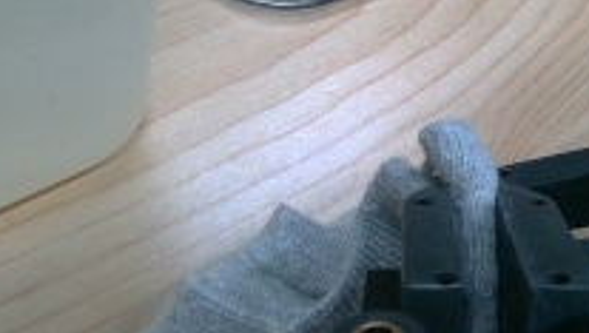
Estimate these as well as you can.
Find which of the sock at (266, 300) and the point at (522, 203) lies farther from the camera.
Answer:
The sock at (266, 300).
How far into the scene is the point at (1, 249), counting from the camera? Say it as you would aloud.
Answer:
One hundred forty-five millimetres.
